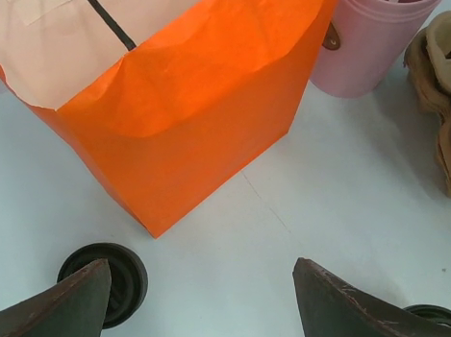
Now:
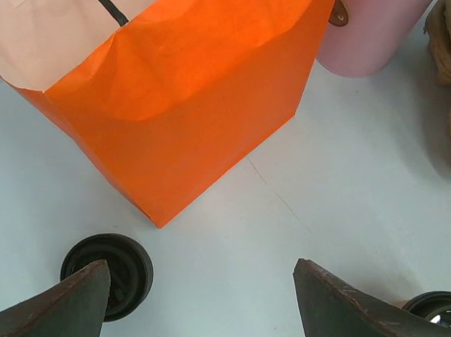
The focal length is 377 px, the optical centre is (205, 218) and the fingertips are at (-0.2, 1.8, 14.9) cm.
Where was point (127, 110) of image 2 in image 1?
[132, 128]
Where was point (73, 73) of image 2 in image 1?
[84, 93]
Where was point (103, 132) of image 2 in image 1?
[108, 147]
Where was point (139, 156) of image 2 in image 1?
[141, 170]
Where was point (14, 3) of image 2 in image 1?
[26, 22]
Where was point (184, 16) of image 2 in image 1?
[187, 42]
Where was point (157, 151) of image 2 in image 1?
[157, 165]
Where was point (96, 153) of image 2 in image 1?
[100, 167]
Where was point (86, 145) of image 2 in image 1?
[90, 159]
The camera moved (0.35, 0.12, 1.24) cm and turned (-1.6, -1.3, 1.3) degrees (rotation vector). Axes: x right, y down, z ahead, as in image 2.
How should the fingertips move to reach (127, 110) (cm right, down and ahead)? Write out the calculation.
Same point in image 1: (132, 128)
Lens distortion: small
With the camera's turn undone = (132, 128) rotated by (1.6, 1.3, -1.3) degrees = (138, 119)
Parallax in x = 138 - 127 = 11 px
Pixels from centre = 138 - 205 = -67 px
Depth = (focal length * move right - pixels from centre * move ahead) / parallax = (377 * 0.35 - (-67) * 1.24) / 11 = (131.95 - (-83.08)) / 11 = 215.03 / 11 = 19.5 cm
Right of the camera = (x - centre x) * depth / focal length = (127 - 205) * 19.5 / 377 = -4.0 cm
Down from the camera = (y - centre y) * depth / focal length = (110 - 218) * 19.5 / 377 = -5.6 cm
Offset = (right, down, depth) - fingertips = (-4.0, -5.6, 19.5) - (-0.2, 1.8, 14.9) = (-3.8, -7.4, 4.6) cm
Between the fingers? no
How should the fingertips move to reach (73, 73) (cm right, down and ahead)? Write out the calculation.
Same point in image 1: (84, 93)
Lens distortion: small
With the camera's turn undone = (84, 93) rotated by (1.6, 1.3, -1.3) degrees = (89, 85)
Parallax in x = 89 - 73 = 16 px
Pixels from centre = 89 - 205 = -116 px
Depth = (focal length * move right - pixels from centre * move ahead) / parallax = (377 * 0.35 - (-116) * 1.24) / 16 = (131.95 - (-143.84)) / 16 = 275.79 / 16 = 17.2 cm
Right of the camera = (x - centre x) * depth / focal length = (73 - 205) * 17.2 / 377 = -6.0 cm
Down from the camera = (y - centre y) * depth / focal length = (73 - 218) * 17.2 / 377 = -6.6 cm
Offset = (right, down, depth) - fingertips = (-6.0, -6.6, 17.2) - (-0.2, 1.8, 14.9) = (-5.8, -8.4, 2.3) cm
Between the fingers? no
